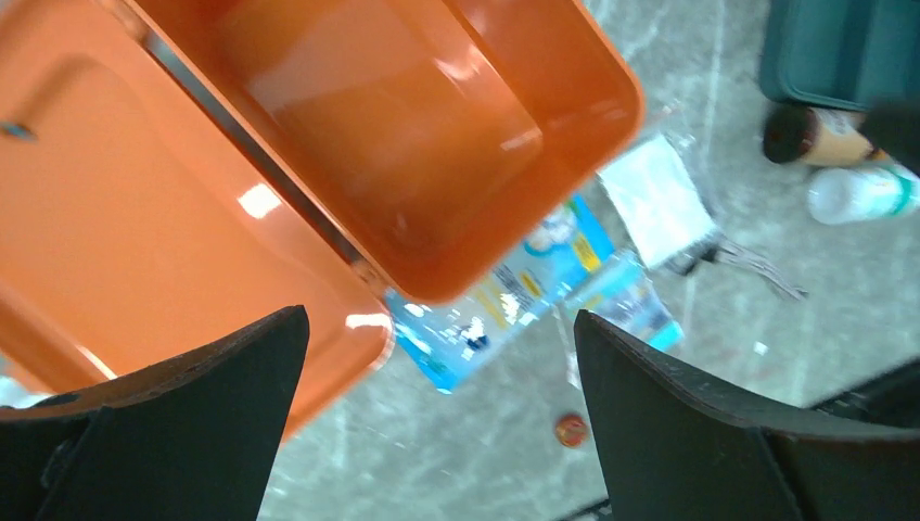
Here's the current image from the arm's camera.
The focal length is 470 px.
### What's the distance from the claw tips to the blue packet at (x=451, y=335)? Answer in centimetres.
21 cm

